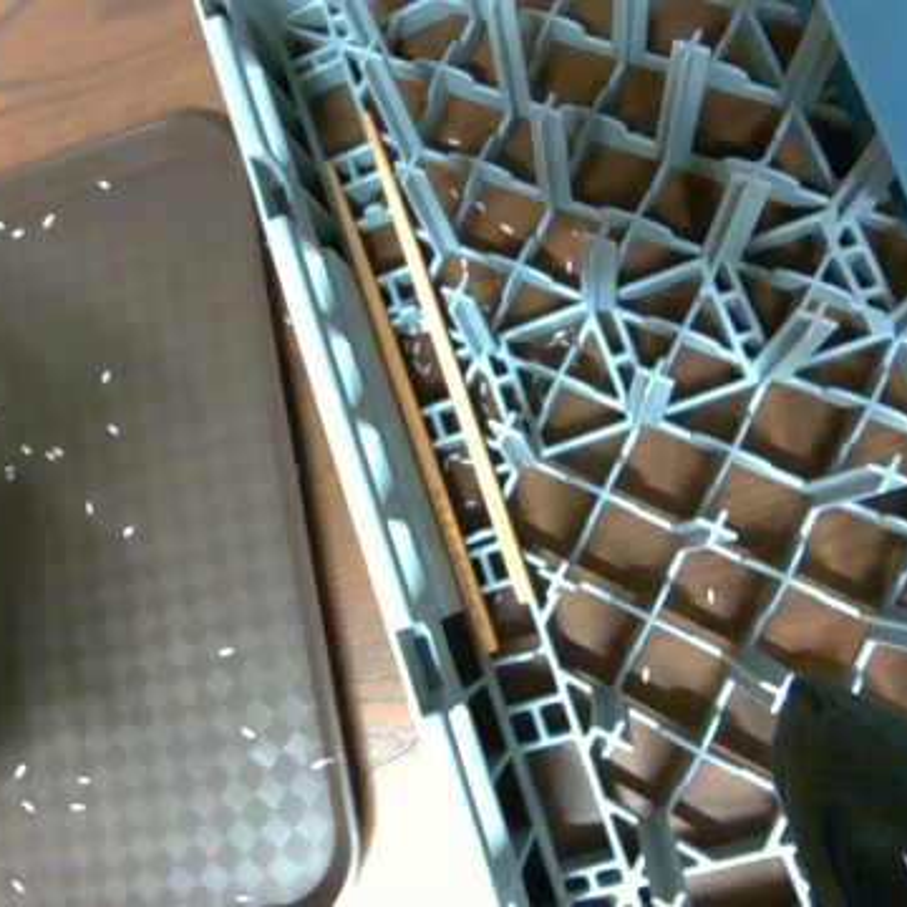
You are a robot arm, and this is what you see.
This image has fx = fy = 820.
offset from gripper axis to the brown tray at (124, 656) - 4.7 in to the left / 7.6 in down
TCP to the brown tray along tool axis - 10.1 in
